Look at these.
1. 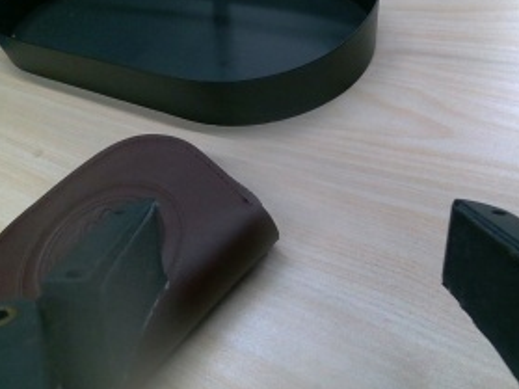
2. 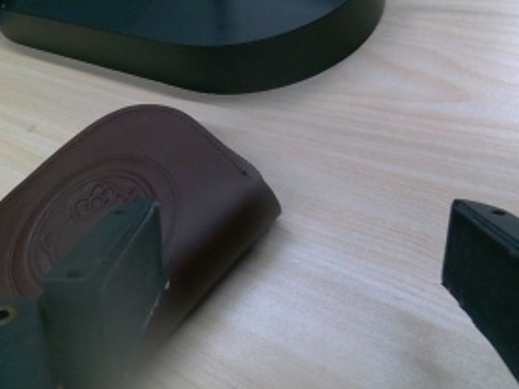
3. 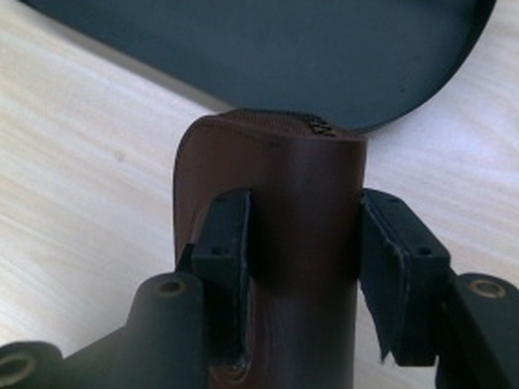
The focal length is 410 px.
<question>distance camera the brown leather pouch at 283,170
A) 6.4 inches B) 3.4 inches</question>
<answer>B)</answer>
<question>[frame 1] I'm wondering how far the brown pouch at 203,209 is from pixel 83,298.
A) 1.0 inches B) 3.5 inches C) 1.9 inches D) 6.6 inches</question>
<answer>B)</answer>
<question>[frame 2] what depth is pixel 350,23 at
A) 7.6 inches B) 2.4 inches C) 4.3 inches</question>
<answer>A)</answer>
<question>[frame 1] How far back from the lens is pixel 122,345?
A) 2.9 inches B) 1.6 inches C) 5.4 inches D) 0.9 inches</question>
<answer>A)</answer>
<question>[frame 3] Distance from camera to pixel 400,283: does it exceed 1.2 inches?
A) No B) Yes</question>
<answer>B)</answer>
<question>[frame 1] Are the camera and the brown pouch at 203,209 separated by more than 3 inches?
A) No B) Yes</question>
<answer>B)</answer>
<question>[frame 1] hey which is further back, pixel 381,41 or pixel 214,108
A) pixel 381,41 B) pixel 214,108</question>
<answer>A)</answer>
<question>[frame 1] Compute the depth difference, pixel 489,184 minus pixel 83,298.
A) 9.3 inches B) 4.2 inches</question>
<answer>B)</answer>
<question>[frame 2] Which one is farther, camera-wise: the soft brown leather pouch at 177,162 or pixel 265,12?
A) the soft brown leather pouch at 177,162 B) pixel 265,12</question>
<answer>B)</answer>
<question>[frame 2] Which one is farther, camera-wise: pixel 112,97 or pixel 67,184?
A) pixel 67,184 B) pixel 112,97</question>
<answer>B)</answer>
